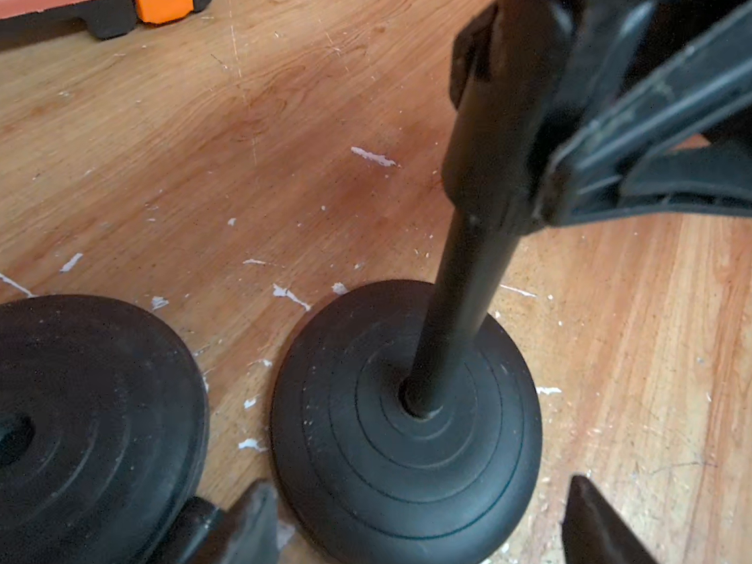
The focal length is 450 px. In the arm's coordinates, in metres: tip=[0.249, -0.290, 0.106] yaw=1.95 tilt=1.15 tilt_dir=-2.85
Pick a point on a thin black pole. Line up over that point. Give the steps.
Thin black pole: pixel (453, 301)
Spot straight below the gripper: (375, 549)
Error right in the picture ~ 0.008 m
Error up in the picture ~ 0.042 m
Picture right, in the arm's axes = (cos(yaw), sin(yaw)) = (cos(1.95), sin(1.95)) = (-0.370, 0.929)
Picture up, in the arm's axes = (-sin(yaw), cos(yaw)) = (-0.929, -0.370)
Move = error right * picture right + error up * picture up = 0.008 * (-0.370, 0.929) + 0.042 * (-0.929, -0.370) = (-0.042, -0.008) m
Goal = tip + move = (0.249, -0.290) + (-0.042, -0.008) = (0.207, -0.298) m
Length of the move = sqrt((-0.042)**2 + (-0.008)**2) = 0.043 m
Lined up before the move (within 0.02 m)? 0.043 >= 0.02, so no
